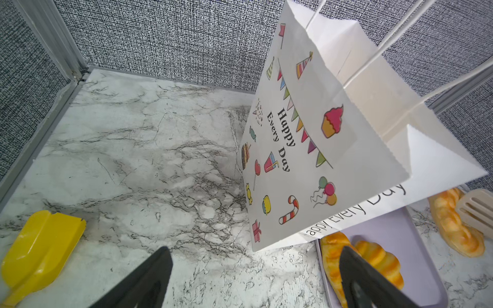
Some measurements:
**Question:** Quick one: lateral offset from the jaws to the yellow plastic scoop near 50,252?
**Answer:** left by 27.2 centimeters

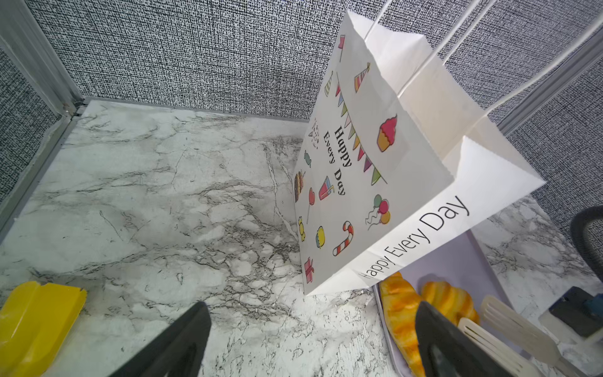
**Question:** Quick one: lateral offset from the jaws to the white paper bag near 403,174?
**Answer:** right by 6.2 centimeters

